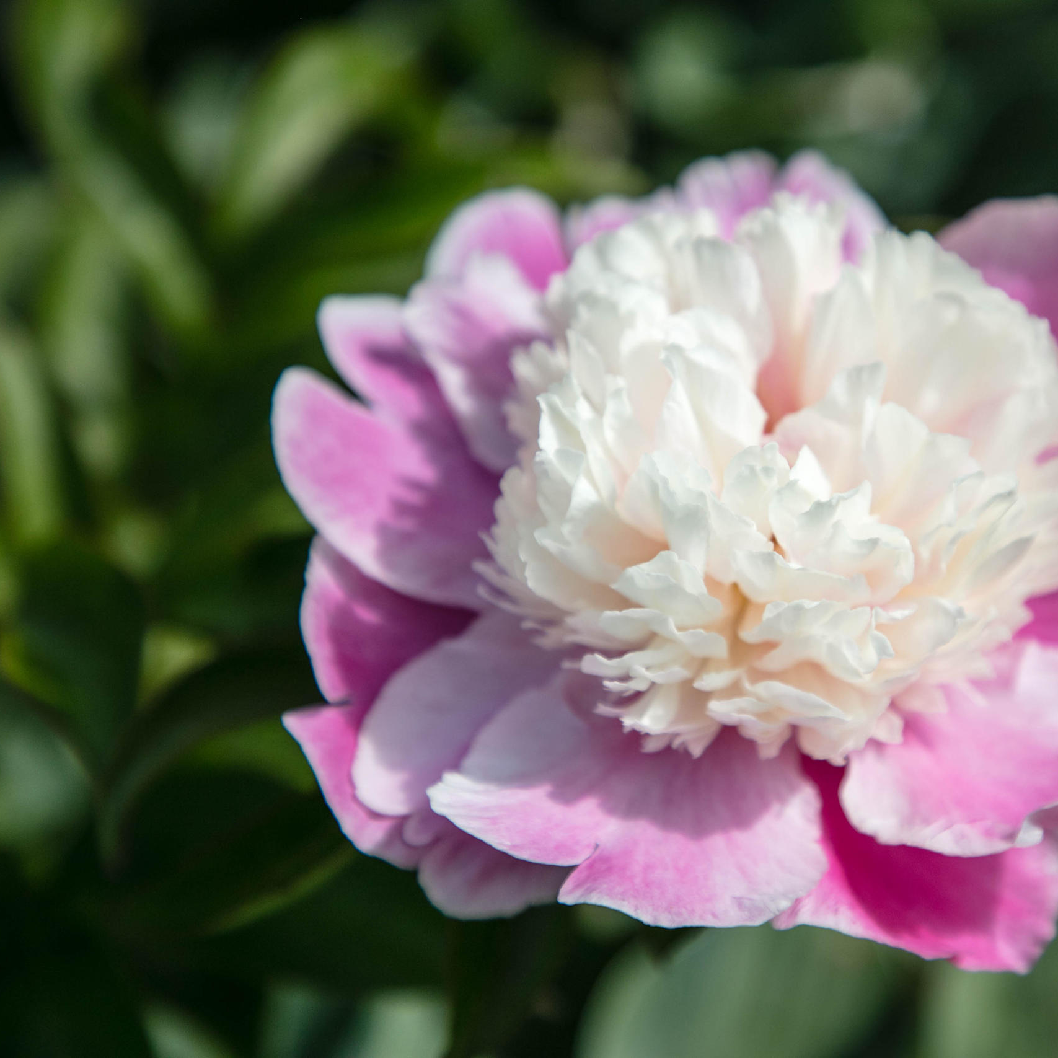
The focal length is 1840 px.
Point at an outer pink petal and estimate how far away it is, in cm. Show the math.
Pixel: (638, 814)
Edge pixels: (460, 763), (822, 868)
Size in pixels = √((822 - 460)² + (868 - 763)²) = 377 px
Actual size ≈ 4.8 cm
Depth = focal length × actual size / size in pixels = 1840 × 4.8 / 377 = 23.4 cm
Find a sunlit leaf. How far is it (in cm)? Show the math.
Pixel: (308, 114)
Edge pixels: (220, 224), (382, 27)
Size in pixels = √((382 - 220)² + (224 - 27)²) = 255 px
Actual size ≈ 5.6 cm
Depth = focal length × actual size / size in pixels = 1840 × 5.6 / 255 = 40.4 cm
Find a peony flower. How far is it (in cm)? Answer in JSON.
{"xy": [773, 559], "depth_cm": 23.4}
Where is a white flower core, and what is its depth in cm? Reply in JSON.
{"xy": [784, 480], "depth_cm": 23.9}
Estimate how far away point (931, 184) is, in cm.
50.2
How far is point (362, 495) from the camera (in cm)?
25.5
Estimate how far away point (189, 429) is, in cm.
37.7
